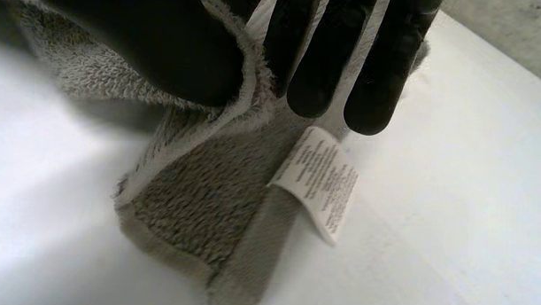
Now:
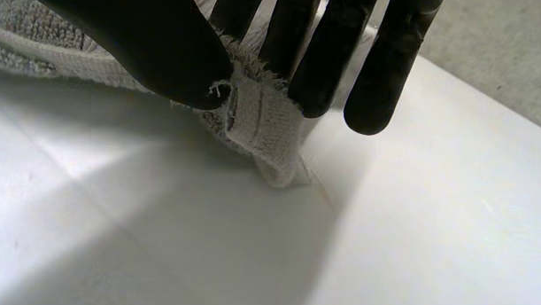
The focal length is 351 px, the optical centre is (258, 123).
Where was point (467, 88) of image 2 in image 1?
out of view
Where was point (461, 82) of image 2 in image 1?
out of view
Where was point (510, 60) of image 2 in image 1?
out of view
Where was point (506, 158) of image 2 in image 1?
out of view
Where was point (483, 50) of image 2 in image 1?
out of view
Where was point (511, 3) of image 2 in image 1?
out of view
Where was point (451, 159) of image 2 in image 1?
out of view
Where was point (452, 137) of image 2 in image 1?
out of view
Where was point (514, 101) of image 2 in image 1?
out of view
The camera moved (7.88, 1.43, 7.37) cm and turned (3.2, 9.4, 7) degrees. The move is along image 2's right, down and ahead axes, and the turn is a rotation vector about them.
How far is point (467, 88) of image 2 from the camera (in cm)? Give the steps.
Same point in image 1: out of view, so can't triangulate
Estimated depth: about 49.8 cm
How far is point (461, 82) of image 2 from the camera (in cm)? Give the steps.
Same point in image 1: out of view, so can't triangulate
Estimated depth: about 50.5 cm
